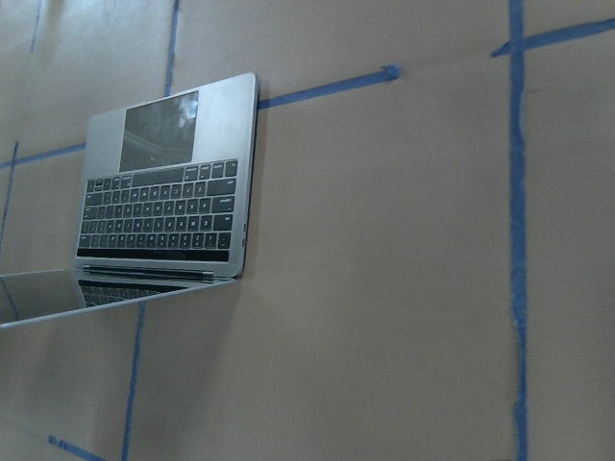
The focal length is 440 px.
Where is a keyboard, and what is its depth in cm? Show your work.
Location: (169, 213)
Edge pixels: (156, 258), (158, 170)
Size in the image = √((158 - 156)² + (258 - 170)²) = 88 px
Physical size ≈ 10.4 cm
Distance = focal length · physical size / size in the image = 440 · 10.4 / 88 = 52.0 cm
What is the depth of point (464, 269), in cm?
31.8
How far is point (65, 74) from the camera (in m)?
0.709
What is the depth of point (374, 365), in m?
0.344
